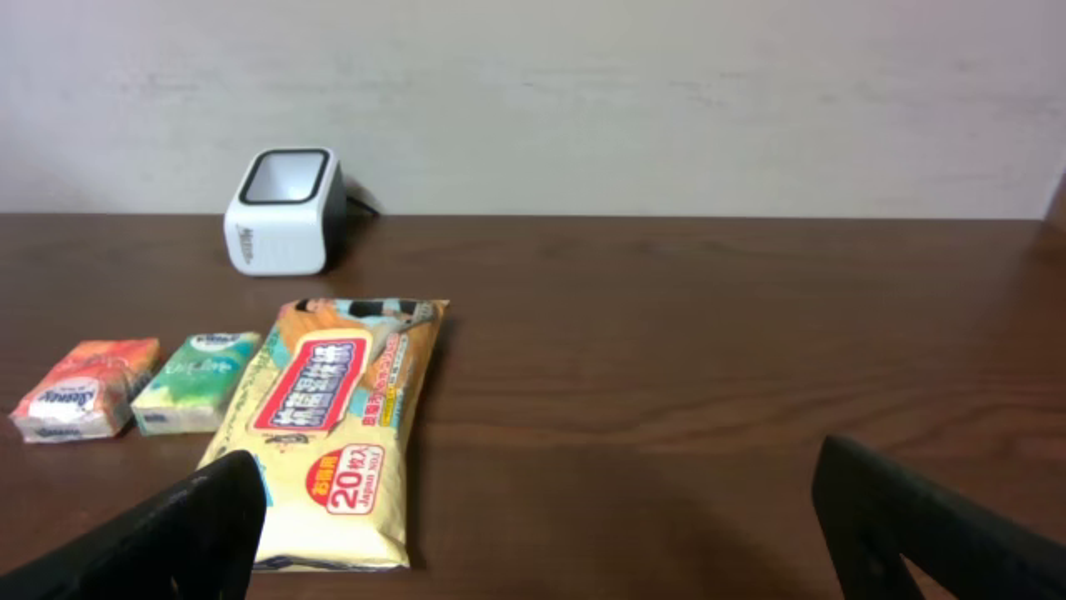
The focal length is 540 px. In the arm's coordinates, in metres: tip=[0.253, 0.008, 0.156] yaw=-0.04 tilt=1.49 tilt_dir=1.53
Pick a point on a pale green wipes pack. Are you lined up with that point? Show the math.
Pale green wipes pack: pixel (179, 407)
Where the gripper would land if lowered vertically: below the picture
Offset right in the picture ≈ -0.207 m
Offset up in the picture ≈ 0.174 m
Picture right, in the arm's axes = (cos(yaw), sin(yaw)) = (cos(-0.04), sin(-0.04)) = (0.999, -0.040)
Picture up, in the arm's axes = (-sin(yaw), cos(yaw)) = (0.040, 0.999)
Move = offset right × picture right + offset up × picture up = -0.207 × (0.999, -0.040) + 0.174 × (0.040, 0.999) = (-0.200, 0.182) m
Goal = tip + move = (0.253, 0.008) + (-0.200, 0.182) = (0.053, 0.190) m
Distance to move = √((-0.200)² + 0.182²) = 0.270 m
Lined up (within 0.02 m)? 0.270 ≥ 0.02, so no
